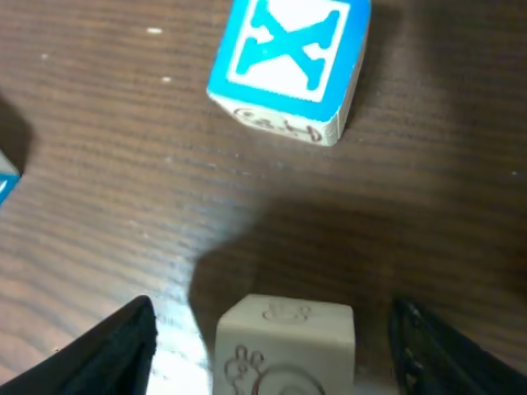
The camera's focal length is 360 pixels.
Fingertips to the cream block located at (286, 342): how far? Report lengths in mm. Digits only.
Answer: 20
